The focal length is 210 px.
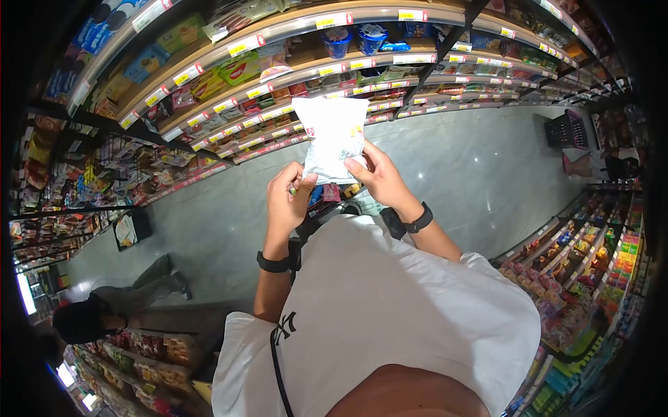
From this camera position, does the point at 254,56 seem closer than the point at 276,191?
No

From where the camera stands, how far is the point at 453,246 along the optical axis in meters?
0.382

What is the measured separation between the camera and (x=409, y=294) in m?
0.251

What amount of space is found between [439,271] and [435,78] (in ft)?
3.257

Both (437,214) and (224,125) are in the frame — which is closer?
(224,125)

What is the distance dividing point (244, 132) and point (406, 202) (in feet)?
3.518

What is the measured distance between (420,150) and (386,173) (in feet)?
4.350

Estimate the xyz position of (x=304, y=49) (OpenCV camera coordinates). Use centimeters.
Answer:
(-11.2, -59.0, 63.1)

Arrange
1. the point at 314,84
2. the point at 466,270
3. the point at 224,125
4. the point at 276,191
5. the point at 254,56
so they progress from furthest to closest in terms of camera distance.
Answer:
the point at 224,125 > the point at 314,84 > the point at 254,56 > the point at 276,191 > the point at 466,270

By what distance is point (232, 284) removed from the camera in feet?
5.219

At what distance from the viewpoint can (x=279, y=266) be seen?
0.387m

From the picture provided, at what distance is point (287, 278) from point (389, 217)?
0.239m

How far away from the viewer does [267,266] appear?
1.234 ft

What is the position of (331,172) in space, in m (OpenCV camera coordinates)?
(-0.005, -0.059, 0.354)

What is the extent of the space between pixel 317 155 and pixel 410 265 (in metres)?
0.230

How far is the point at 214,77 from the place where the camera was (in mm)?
557

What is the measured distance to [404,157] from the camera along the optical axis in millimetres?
1494

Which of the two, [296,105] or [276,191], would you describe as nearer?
[296,105]

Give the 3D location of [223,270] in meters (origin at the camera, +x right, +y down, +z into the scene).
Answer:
(-0.947, 0.536, 1.595)

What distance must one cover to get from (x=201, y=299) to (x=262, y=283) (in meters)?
1.758

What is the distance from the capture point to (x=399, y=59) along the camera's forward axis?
62.2cm

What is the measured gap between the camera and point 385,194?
345mm

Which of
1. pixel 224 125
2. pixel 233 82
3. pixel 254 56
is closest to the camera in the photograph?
pixel 254 56
